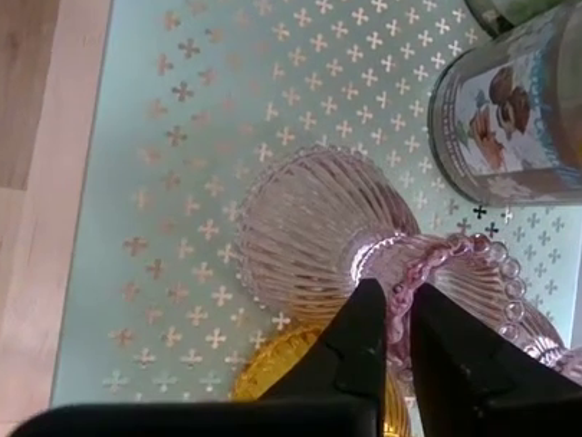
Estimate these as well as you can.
Prompt: camera to the spot at x=43, y=282 distance pls
(in cm)
Response: 30.2

Prompt: Can you tell how far the spot at x=119, y=273 is from the camera? (in cm)
Response: 31.1

Prompt: The spot at x=214, y=216 is how far from the camera? (in cm)
Response: 32.3

Prompt: How far back from the lens is the green perforated metal shelf near x=249, y=89? (in cm)
Response: 32.4

Prompt: The spot at x=3, y=84 — depth? (in cm)
Response: 29.2

Prompt: How far apart, point to point, are the green perforated metal shelf near x=249, y=89 and the spot at x=85, y=180? (in cm)
Response: 11.7

Prompt: For the log: distance between the spot at x=119, y=273 and the spot at x=214, y=216? (in cm)
Response: 6.8

Prompt: How far away from the viewer does the spot at x=42, y=102 sit? (in cm)
Response: 29.7

